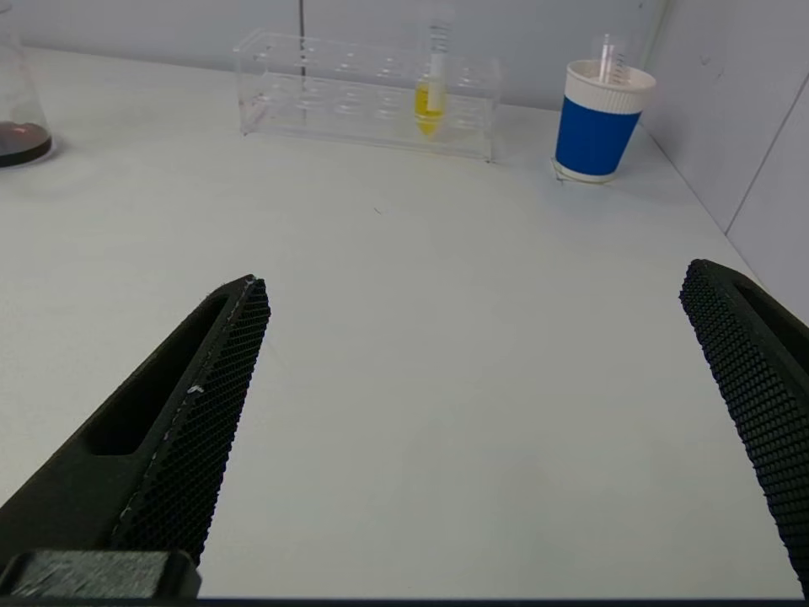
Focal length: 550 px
- Does the cup at column 602, row 104 measure less than 4.6 cm from side to side? Return a boolean.
- false
- longest dimension the cup at column 602, row 104
- 9.1 cm
- Compute the depth of the cup at column 602, row 104 in camera coordinates.
- 45.9 cm
